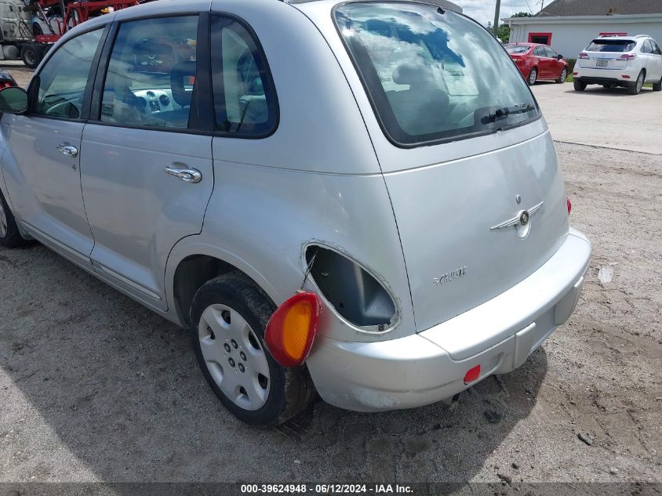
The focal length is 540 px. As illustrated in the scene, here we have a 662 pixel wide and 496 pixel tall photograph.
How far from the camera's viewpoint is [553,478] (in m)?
2.35

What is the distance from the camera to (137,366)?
3128 mm

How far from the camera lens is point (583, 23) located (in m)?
34.5

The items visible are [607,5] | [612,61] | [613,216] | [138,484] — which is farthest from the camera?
[607,5]

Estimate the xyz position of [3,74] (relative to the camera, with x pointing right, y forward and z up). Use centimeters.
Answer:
(-395, 657, 209)

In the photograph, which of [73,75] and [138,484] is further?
[73,75]

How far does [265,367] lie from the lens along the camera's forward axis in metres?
2.36

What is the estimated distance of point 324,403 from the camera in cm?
281

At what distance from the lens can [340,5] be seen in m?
2.28

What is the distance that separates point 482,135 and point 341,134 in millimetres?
708

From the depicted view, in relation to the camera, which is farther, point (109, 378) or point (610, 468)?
point (109, 378)

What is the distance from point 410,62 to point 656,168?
21.9ft

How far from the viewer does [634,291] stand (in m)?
3.95

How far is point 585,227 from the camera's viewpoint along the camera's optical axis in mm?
5209

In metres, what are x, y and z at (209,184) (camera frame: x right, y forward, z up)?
(-0.53, 2.38, 0.28)

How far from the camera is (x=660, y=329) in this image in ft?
11.3

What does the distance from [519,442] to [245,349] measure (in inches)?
53.1

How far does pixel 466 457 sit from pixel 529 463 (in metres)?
0.28

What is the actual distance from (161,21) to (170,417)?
1991 mm

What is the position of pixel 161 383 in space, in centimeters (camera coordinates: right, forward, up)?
(-93, 298, -74)

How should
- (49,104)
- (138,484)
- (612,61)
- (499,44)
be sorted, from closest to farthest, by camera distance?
(138,484)
(499,44)
(49,104)
(612,61)

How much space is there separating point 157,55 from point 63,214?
1415 mm

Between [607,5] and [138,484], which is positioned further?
[607,5]
